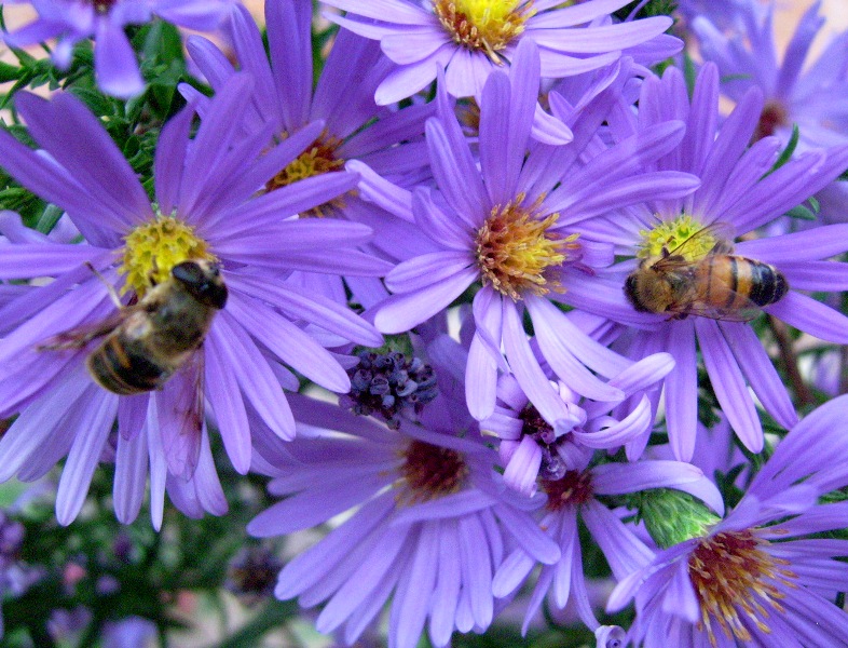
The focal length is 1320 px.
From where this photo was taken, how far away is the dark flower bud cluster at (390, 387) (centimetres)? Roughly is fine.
11 centimetres

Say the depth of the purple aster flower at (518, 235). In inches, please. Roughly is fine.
5 inches

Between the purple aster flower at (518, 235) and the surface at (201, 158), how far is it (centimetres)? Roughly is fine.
3 centimetres

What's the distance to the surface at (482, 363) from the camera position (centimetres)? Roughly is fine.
10 centimetres

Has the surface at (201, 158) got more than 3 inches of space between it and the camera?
Yep

